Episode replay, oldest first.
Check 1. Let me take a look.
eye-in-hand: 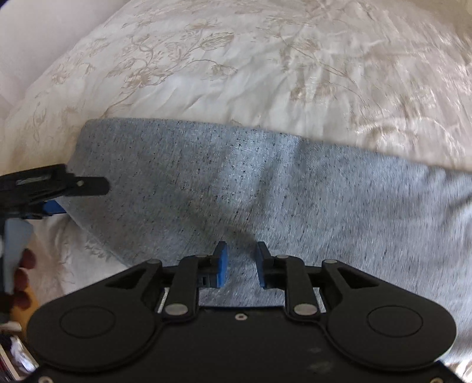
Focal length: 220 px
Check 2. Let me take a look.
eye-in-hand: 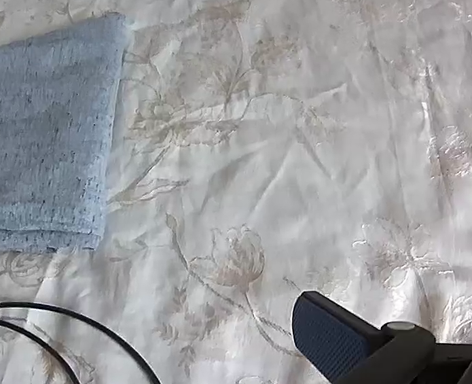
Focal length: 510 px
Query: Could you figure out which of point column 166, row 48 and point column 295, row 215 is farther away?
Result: point column 166, row 48
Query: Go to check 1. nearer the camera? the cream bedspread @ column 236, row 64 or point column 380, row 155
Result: point column 380, row 155
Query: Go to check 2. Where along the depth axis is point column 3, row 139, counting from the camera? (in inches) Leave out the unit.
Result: 15.5
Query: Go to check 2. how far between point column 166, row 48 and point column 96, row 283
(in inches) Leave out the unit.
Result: 9.4
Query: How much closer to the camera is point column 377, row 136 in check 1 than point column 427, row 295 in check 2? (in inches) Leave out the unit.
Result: 5.8
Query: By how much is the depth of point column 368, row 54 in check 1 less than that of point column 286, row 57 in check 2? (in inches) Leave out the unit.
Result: 9.3
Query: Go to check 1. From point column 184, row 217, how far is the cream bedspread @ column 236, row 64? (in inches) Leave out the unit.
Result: 7.6
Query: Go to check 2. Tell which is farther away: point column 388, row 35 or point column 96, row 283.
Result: point column 388, row 35
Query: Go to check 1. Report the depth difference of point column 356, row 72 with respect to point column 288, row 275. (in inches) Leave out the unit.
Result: 5.0
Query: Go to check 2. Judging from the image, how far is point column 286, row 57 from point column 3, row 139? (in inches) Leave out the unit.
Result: 10.2
